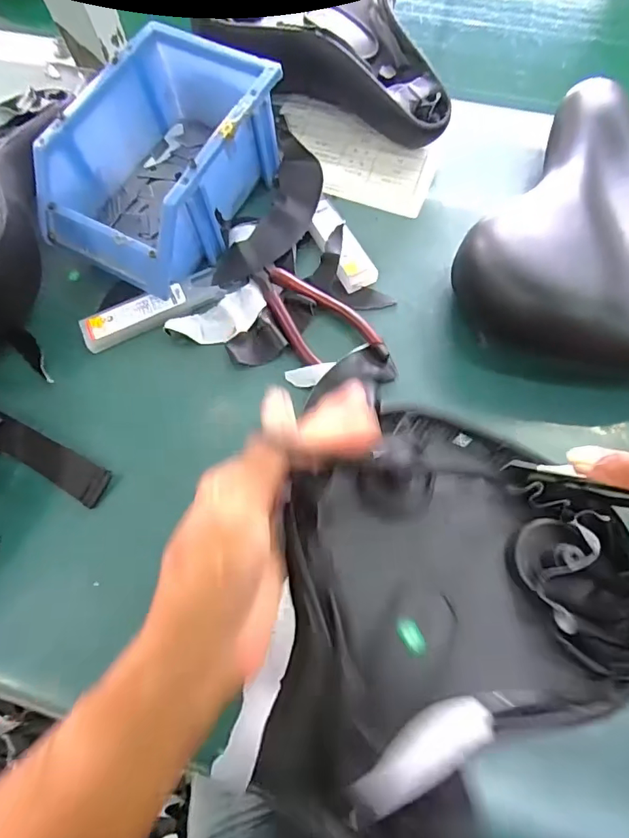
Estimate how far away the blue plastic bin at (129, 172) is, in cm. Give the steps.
Edges: (242, 52), (92, 263)
Physical size ≈ 19.3 cm
Size in pixels = √((242 − 92)² + (263 − 52)²) = 259 px
Focal length ≈ 490 px
Depth = focal length × physical size / size in pixels = 490 × 19.3 / 259 = 36.5 cm
